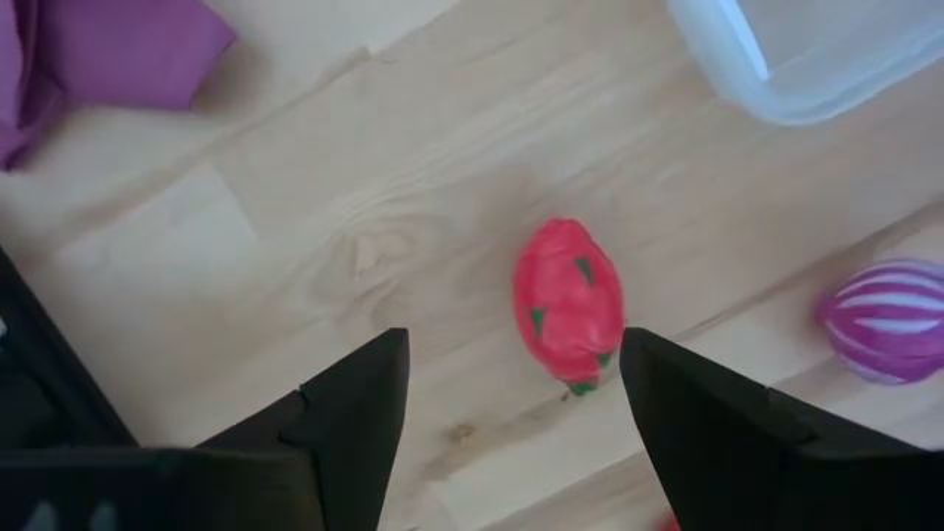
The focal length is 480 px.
Splitting the photo down the middle, which half would be wrong to throw away if the magenta ball is needed, left or right?

right

Looking at a see-through print of this image from behind, is the magenta ball to the left or right of the red strawberry-like fruit at column 568, row 289?

left

